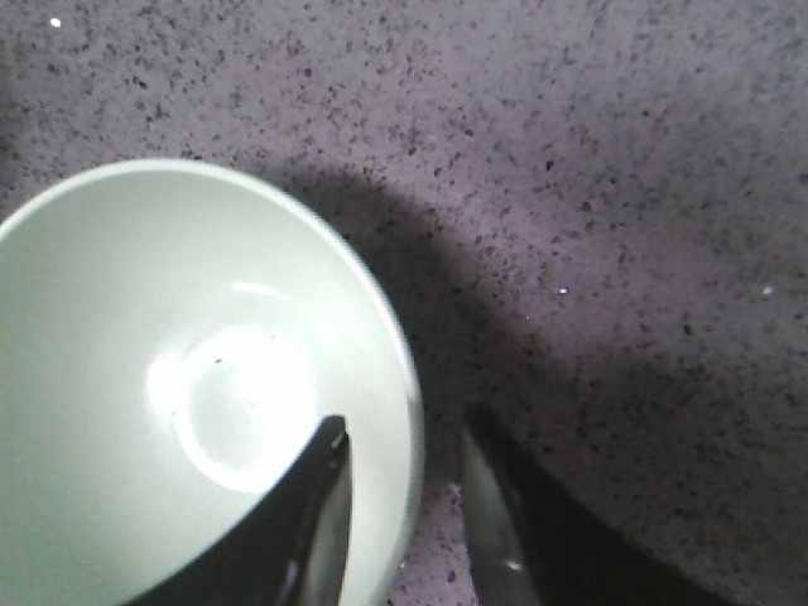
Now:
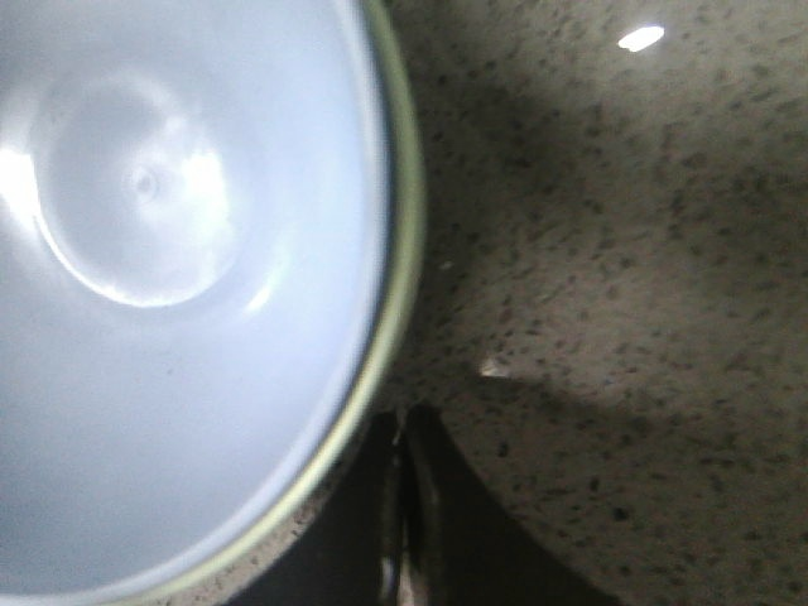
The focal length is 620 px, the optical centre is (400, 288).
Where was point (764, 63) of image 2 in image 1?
[651, 325]
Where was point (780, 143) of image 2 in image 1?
[658, 383]
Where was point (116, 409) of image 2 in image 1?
[153, 542]
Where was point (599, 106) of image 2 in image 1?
[535, 336]
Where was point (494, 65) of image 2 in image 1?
[461, 292]
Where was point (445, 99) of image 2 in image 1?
[423, 311]
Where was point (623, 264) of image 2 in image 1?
[545, 455]
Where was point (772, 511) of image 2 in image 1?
out of view
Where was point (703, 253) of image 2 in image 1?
[601, 454]
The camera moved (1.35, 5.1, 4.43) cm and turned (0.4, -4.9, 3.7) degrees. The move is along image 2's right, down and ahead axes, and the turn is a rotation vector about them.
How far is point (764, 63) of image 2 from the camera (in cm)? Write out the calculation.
In image 1: (651, 325)
Lens distortion: small
Corrected for the turn = (651, 325) rotated by (-0.4, 4.9, -3.7) degrees = (717, 312)
Shift in y = 312 - 63 = 249 px
Pixels from centre = 312 - 288 = 24 px
Depth = (focal length * move down - pixels from centre * move ahead) / shift = (620 * 5.1 - 24 * 4.43) / 249 = (3162 - 106.32) / 249 = 3055.68 / 249 = 12.3 cm
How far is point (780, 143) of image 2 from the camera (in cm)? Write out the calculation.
In image 1: (658, 383)
Lens distortion: small
Corrected for the turn = (658, 383) rotated by (-0.4, 4.9, -3.7) degrees = (729, 372)
Shift in y = 372 - 143 = 229 px
Pixels from centre = 372 - 288 = 84 px
Depth = (focal length * move down - pixels from centre * move ahead) / shift = (620 * 5.1 - 84 * 4.43) / 229 = (3162 - 372.12) / 229 = 2789.88 / 229 = 12.2 cm
